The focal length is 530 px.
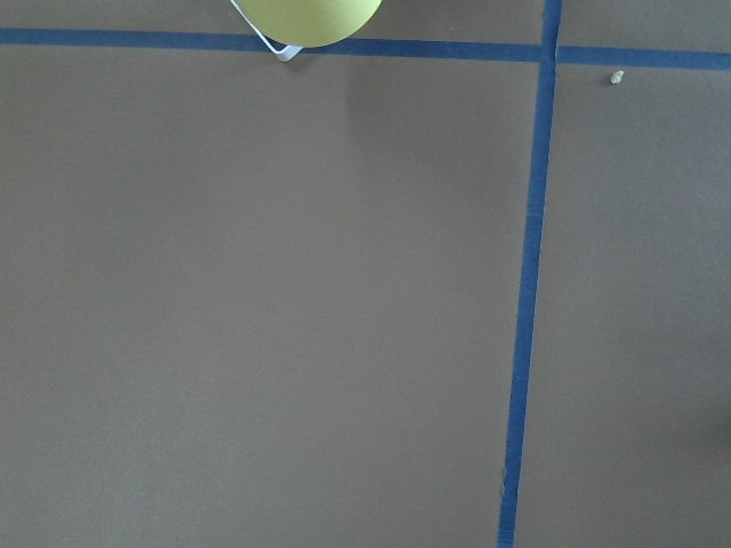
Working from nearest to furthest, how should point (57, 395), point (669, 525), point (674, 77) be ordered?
1. point (674, 77)
2. point (669, 525)
3. point (57, 395)

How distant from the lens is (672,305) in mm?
313

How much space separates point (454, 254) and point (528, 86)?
0.349ft

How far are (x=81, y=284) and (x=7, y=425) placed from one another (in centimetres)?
11.0

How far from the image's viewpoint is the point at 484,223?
0.317 metres

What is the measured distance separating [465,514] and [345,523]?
0.076m

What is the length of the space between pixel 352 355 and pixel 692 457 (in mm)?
214

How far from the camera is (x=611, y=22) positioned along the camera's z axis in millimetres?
303

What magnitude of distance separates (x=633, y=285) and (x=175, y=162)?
28.7 cm

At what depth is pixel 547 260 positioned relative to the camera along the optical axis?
1.038 feet

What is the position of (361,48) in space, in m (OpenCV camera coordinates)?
(-0.003, -0.136, 0.315)

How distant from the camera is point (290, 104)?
32.1 centimetres

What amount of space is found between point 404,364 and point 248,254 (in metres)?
0.119

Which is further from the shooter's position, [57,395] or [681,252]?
[57,395]

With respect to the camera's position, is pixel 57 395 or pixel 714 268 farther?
pixel 57 395

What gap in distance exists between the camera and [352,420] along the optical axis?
33.4 centimetres

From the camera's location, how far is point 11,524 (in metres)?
0.358

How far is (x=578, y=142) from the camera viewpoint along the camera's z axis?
1.015ft

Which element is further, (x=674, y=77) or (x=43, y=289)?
(x=43, y=289)

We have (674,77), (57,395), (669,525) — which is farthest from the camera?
(57,395)

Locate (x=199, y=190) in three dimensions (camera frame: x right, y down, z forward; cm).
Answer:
(-10.3, -5.4, 33.0)

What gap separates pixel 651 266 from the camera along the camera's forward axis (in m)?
0.312

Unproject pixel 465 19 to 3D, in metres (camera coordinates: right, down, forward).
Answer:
(0.058, -0.150, 0.309)
